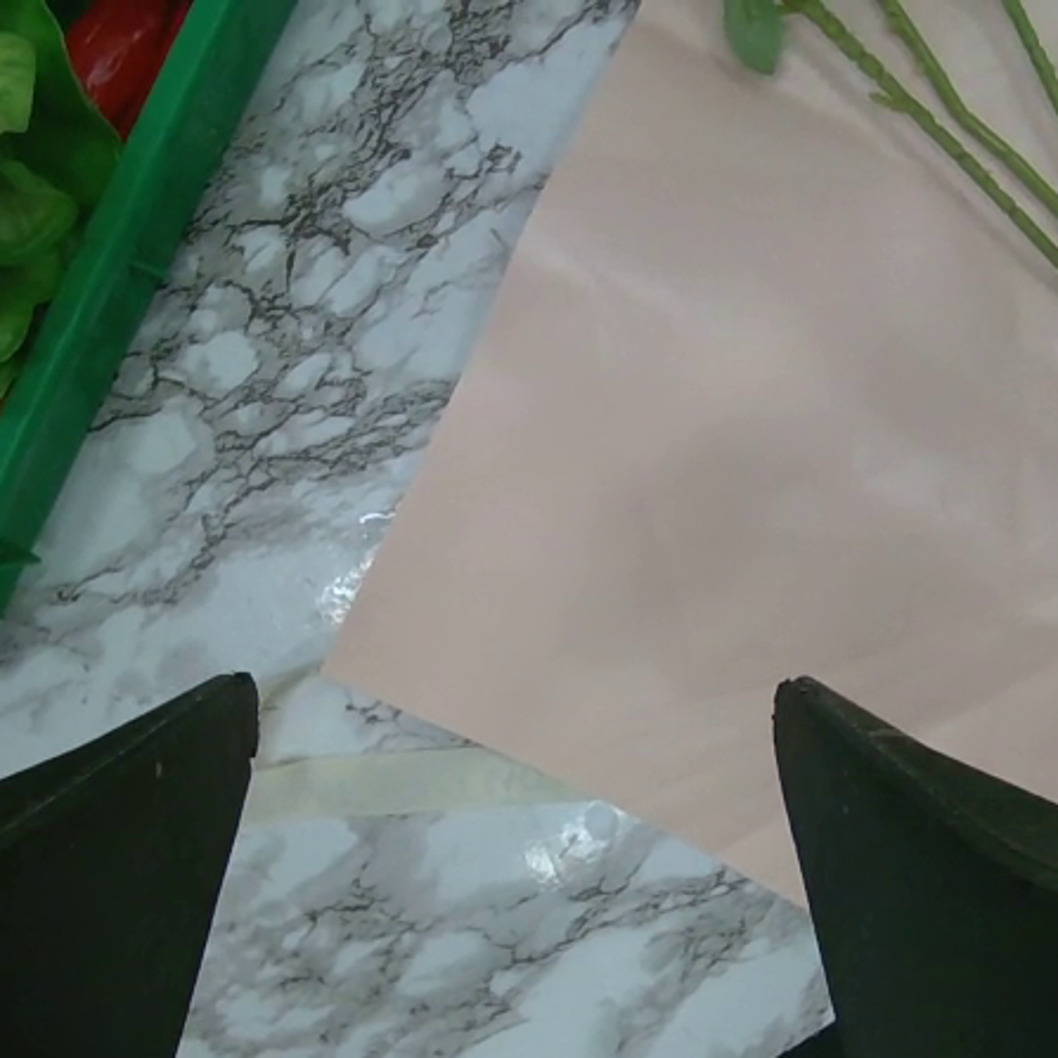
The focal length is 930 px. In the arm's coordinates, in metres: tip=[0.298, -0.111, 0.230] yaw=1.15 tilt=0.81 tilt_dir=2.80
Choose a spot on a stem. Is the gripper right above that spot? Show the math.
Stem: pixel (1021, 171)
Going straight down, the gripper lands at: (579, 590)
Gap right in the image ≈ 0.159 m
Gap up in the image ≈ 0.151 m
Image right, in the arm's axes = (cos(yaw), sin(yaw)) = (cos(1.15), sin(1.15)) = (0.408, 0.913)
Image up, in the arm's axes = (-sin(yaw), cos(yaw)) = (-0.913, 0.408)
Move = gap right × image right + gap up × image up = 0.159 × (0.408, 0.913) + 0.151 × (-0.913, 0.408) = (-0.073, 0.207) m
Target = tip + move = (0.298, -0.111) + (-0.073, 0.207) = (0.225, 0.096) m
Length of the move = √((-0.073)² + 0.207²) = 0.219 m
Lined up (within 0.02 m)? 0.219 ≥ 0.02, so no
